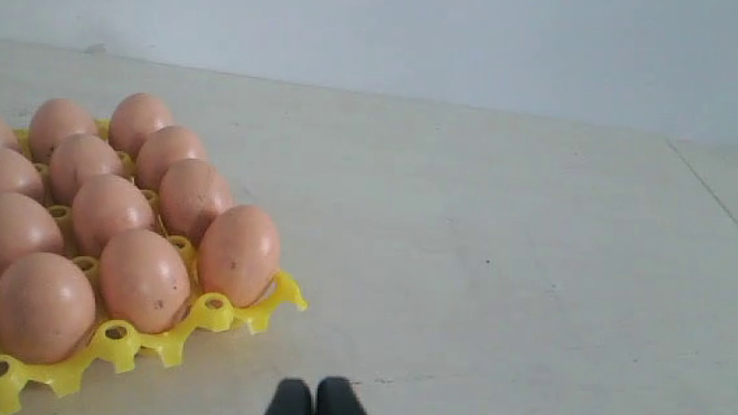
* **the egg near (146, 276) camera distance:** 291 millimetres
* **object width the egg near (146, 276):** 40 millimetres
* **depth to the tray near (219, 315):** 304 millimetres
